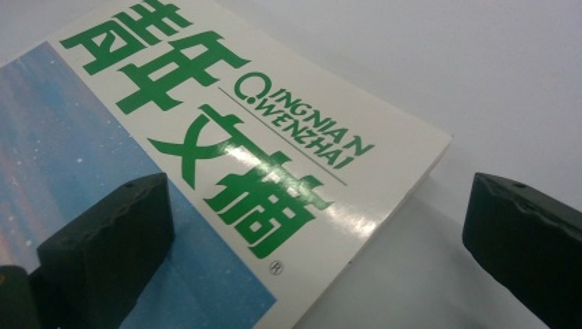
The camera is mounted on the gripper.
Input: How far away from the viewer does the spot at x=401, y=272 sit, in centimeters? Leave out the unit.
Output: 10.1
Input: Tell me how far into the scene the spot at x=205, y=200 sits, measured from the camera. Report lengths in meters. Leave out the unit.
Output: 0.092
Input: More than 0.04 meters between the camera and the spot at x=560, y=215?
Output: Yep.
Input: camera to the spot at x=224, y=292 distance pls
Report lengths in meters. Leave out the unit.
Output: 0.080
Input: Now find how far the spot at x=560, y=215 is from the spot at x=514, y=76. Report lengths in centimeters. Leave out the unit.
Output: 9.4
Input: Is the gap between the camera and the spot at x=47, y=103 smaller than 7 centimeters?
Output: Nope.
